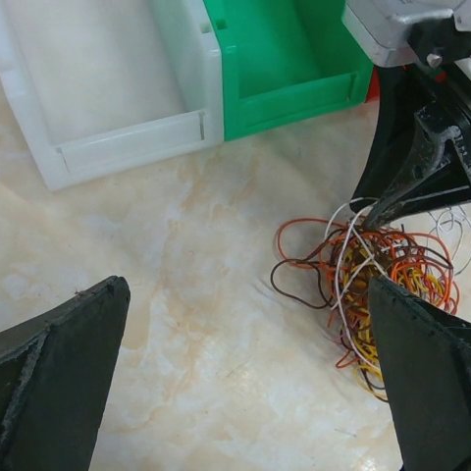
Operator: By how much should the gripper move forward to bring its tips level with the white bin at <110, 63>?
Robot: around 0.214 m
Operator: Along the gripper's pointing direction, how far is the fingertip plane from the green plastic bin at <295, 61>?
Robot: around 0.255 m
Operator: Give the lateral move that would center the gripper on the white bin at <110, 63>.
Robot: left 0.100 m
